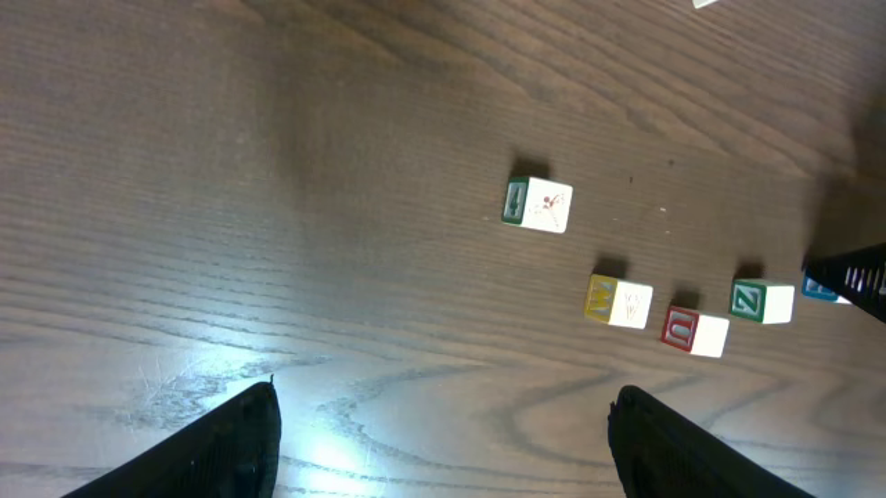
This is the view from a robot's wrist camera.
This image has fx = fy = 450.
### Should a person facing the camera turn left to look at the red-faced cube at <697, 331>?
yes

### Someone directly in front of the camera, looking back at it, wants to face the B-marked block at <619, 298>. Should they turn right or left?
left

